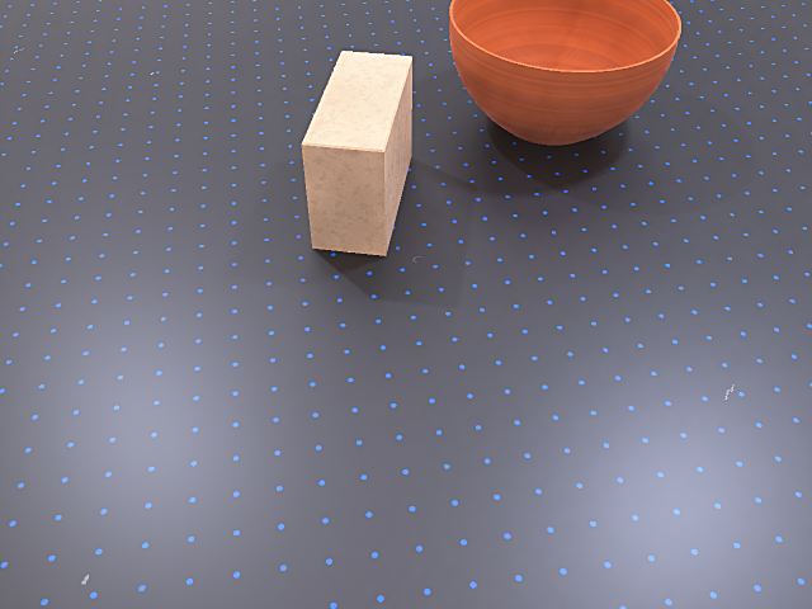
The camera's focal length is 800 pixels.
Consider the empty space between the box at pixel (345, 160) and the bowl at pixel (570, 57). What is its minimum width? 3cm.
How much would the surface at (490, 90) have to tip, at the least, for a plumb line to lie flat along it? 14 deg.
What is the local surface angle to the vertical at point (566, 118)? 22 deg.
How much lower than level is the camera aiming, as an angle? 45 deg.
